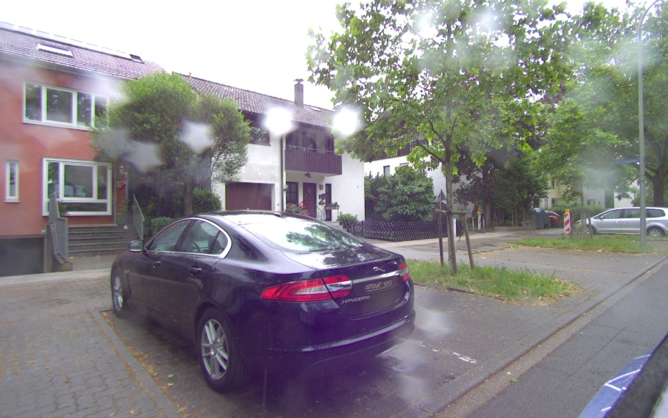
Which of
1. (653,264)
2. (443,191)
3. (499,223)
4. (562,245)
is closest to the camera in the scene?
(653,264)

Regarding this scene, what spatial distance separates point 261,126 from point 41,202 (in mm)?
8969

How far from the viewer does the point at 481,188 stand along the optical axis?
22.1 metres

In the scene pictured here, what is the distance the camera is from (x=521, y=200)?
2768cm

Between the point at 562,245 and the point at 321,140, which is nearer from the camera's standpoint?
the point at 562,245

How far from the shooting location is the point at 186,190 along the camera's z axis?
12.0m

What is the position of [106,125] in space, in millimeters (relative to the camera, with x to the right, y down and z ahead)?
(-6529, -2296, 10197)

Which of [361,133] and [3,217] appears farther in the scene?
[3,217]

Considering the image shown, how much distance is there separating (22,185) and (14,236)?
1.78 metres

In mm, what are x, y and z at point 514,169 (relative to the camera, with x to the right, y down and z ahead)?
(12679, -2686, 25734)

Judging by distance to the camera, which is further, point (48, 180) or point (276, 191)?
point (276, 191)

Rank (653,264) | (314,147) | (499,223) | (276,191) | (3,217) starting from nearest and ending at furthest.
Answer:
1. (653,264)
2. (3,217)
3. (276,191)
4. (314,147)
5. (499,223)

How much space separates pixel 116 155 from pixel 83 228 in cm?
285

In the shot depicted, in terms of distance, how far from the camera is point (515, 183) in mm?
25054

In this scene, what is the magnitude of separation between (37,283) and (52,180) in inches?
327

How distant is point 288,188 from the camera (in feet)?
62.9

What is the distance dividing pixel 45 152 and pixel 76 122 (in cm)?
157

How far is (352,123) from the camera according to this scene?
286 inches

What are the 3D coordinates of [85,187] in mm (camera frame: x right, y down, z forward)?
(-9741, -807, 13964)

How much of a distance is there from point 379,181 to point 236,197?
54.2ft

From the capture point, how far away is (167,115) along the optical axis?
34.3 feet

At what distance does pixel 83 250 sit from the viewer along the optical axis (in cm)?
1074

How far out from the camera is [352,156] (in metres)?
9.16
